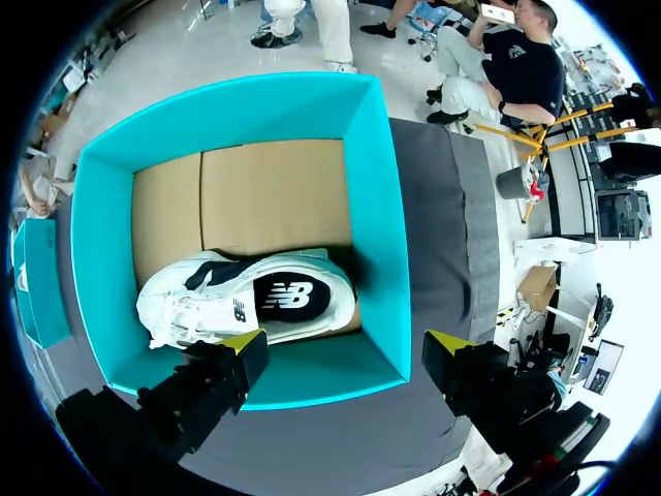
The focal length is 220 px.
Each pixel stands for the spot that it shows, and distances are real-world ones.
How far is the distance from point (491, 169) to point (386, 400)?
1.672m

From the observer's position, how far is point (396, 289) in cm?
18.3

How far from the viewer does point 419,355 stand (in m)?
0.341

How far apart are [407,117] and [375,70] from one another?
16.94 inches

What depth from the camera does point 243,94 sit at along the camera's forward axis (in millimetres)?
147

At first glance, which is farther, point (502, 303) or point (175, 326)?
point (502, 303)

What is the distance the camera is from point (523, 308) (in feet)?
4.785

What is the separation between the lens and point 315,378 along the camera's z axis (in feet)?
0.629

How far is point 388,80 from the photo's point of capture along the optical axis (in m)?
1.099

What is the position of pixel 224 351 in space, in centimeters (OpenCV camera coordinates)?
(-4.9, 3.9, 7.1)

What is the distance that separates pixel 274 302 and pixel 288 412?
0.227 meters

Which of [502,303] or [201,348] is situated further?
[502,303]

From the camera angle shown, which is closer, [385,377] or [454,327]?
[385,377]

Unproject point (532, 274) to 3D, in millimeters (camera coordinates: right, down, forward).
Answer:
(1655, 179, 1407)

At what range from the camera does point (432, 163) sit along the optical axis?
328mm

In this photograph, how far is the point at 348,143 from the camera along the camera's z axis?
0.869ft

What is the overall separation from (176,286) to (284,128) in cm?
23.0

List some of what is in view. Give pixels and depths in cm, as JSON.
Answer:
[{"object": "white shoe", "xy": [242, 299], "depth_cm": 18.1}]
